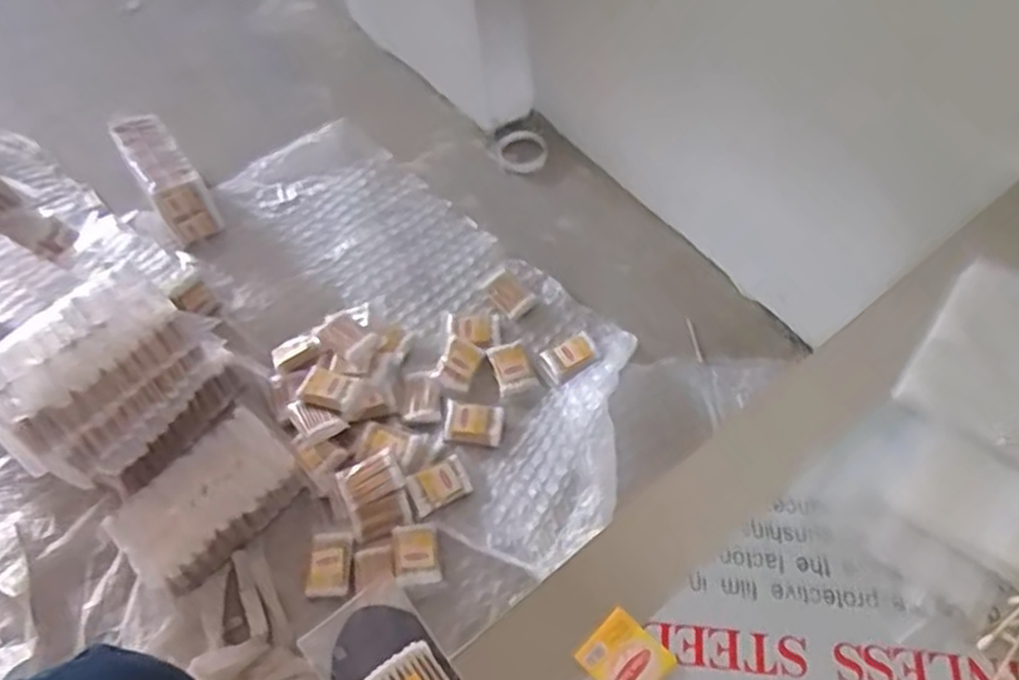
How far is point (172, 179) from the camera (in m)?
1.20
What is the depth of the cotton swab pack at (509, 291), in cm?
113.7
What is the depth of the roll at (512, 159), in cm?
131.2
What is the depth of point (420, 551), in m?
0.91
